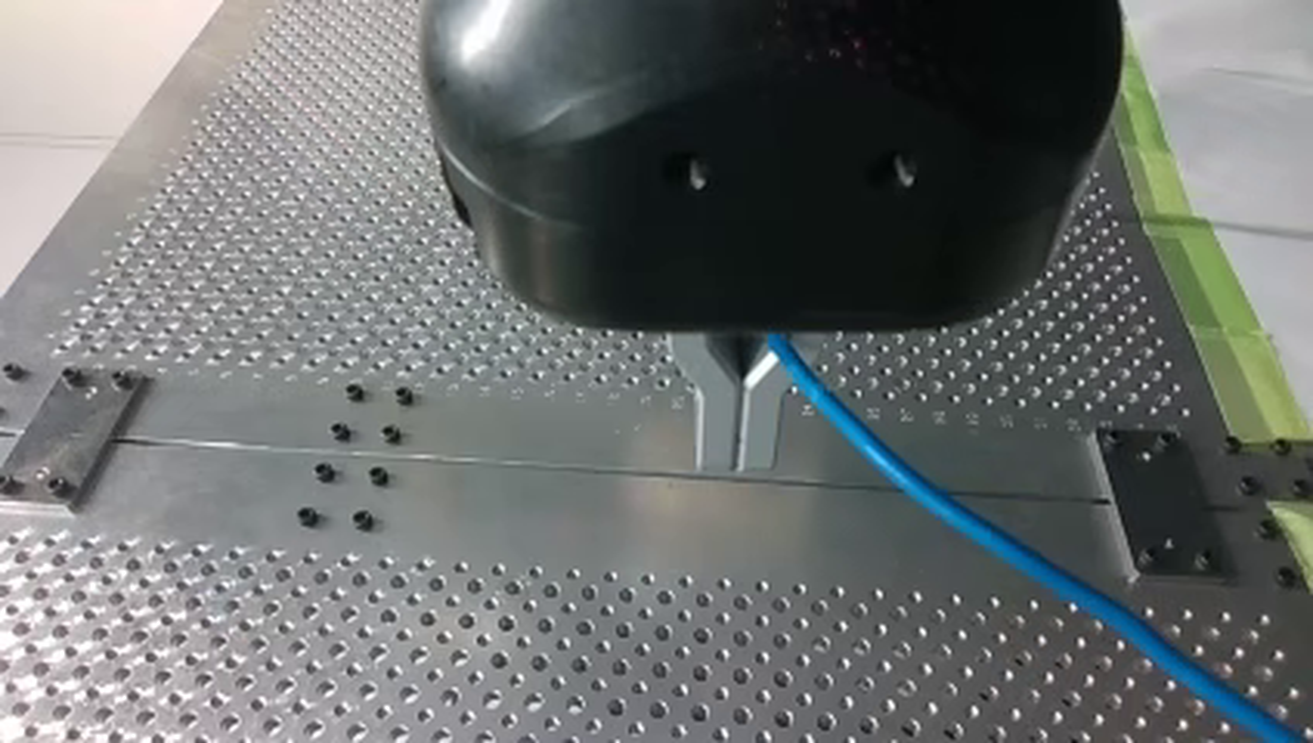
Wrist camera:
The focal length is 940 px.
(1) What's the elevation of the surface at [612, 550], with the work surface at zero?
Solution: 0.000 metres
